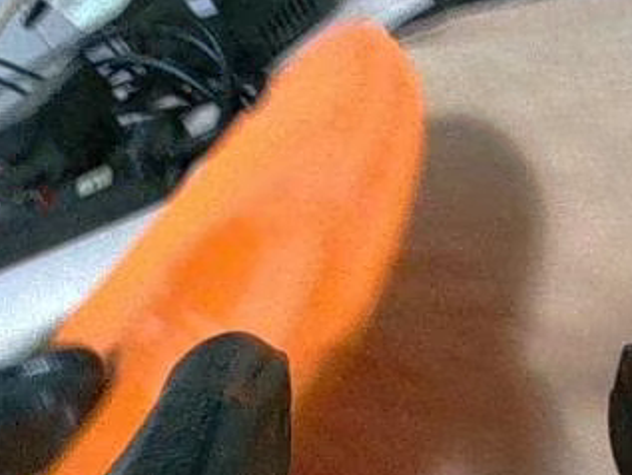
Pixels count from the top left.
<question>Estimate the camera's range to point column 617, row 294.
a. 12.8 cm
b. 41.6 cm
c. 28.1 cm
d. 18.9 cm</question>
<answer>d</answer>
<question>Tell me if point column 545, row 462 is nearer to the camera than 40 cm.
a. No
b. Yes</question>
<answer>b</answer>
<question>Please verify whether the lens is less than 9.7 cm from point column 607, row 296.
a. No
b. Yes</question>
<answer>a</answer>
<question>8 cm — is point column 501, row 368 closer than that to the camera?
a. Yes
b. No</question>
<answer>b</answer>
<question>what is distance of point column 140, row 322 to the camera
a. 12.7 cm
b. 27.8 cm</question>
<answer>b</answer>
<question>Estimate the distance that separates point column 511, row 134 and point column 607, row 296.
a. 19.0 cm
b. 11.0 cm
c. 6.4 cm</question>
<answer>b</answer>
